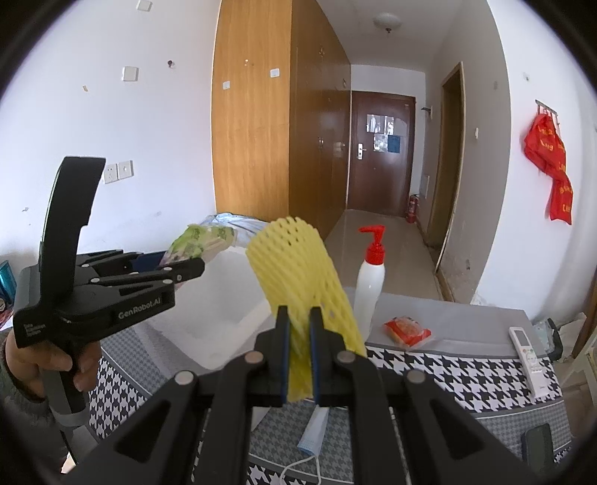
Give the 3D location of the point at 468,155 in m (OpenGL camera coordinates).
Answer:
(1.326, 0.771, -1.299)

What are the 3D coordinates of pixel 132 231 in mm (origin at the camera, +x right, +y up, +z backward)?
(-878, 117, -973)

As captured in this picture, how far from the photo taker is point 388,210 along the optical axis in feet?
11.685

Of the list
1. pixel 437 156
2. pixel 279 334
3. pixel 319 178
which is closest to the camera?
pixel 279 334

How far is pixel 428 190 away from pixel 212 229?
308.6 cm

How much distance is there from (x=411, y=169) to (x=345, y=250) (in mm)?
1993

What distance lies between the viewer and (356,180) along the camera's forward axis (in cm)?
354.1

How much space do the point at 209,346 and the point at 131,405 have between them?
24.0 centimetres

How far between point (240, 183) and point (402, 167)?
281.7cm

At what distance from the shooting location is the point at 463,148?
1377 millimetres

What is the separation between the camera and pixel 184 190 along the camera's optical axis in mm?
1279

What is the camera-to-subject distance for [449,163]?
2006mm

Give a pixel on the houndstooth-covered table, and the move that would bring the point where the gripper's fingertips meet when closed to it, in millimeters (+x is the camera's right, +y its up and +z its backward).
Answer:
(447, 369), offset (246, -155, -154)

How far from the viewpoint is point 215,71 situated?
1.137 m

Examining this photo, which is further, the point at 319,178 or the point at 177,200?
the point at 319,178

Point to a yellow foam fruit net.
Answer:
(298, 276)

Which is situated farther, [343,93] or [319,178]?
[343,93]

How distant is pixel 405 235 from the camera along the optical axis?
110.44 inches

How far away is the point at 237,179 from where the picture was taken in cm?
145.7
